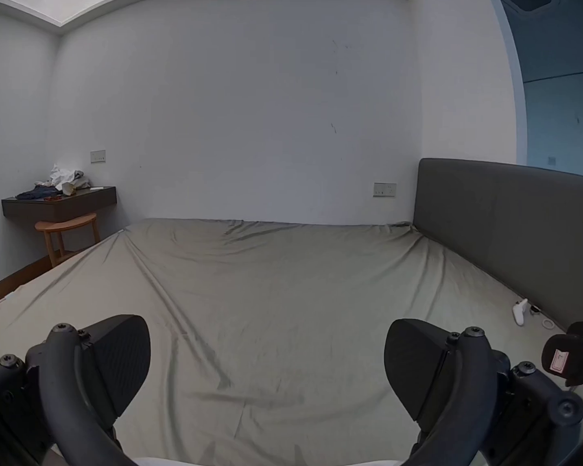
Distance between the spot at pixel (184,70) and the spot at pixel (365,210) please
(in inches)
About 63.2 in apart.
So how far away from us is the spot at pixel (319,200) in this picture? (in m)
Maybe 1.529 m.
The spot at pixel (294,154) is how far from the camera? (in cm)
Depth: 143.2 cm.
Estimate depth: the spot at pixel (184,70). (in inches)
47.3 in.
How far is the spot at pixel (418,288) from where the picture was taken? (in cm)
78.9 cm from the camera.
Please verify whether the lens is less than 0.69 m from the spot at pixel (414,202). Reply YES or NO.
NO.
